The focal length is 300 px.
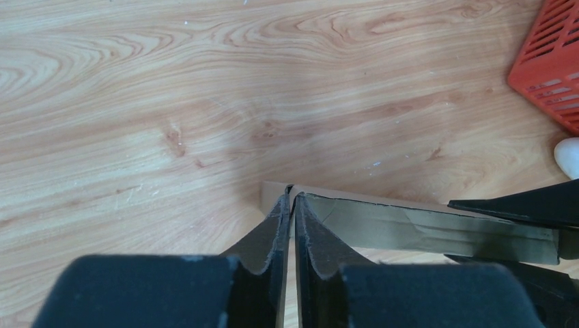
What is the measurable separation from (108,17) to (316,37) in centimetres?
20.2

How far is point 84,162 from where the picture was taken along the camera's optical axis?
0.871ft

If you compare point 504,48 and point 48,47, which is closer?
point 48,47

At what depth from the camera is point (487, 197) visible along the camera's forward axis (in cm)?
35.2

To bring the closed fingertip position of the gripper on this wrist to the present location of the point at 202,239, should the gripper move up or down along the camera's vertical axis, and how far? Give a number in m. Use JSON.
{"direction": "down", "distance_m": 0.053}

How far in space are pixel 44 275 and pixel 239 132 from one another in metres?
0.21

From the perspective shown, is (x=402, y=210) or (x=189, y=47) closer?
(x=402, y=210)

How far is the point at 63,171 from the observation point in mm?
262

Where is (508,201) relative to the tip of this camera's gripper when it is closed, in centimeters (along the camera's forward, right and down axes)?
(2.3, 12.7, 0.3)

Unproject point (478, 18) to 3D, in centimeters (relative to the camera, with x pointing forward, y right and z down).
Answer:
(35.8, 22.6, -18.1)

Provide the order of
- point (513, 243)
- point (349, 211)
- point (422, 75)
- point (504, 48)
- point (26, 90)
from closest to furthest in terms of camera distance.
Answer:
point (349, 211) → point (513, 243) → point (26, 90) → point (422, 75) → point (504, 48)

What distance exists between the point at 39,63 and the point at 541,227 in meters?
0.42

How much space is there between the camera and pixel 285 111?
30.5cm

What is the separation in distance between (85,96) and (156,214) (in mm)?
127

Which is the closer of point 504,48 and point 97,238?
point 97,238

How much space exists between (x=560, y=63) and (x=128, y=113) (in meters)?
0.42

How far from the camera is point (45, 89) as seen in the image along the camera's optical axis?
26.1 cm

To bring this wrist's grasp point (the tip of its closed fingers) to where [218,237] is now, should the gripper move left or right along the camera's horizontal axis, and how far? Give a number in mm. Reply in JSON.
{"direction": "left", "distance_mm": 73}

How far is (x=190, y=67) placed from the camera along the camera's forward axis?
0.29 meters

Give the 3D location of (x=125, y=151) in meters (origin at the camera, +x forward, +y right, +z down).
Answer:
(0.273, -0.157, -0.014)

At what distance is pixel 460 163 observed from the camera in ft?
1.13

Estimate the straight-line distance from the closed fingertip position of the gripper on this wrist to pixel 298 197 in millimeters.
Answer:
7

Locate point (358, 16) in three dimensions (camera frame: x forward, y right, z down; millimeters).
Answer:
(325, 71, -167)

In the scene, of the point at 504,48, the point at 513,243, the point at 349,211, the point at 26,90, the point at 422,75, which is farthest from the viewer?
the point at 504,48

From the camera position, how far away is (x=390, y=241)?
180mm

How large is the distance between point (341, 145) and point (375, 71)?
0.303 feet

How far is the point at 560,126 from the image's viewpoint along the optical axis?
1.236 feet
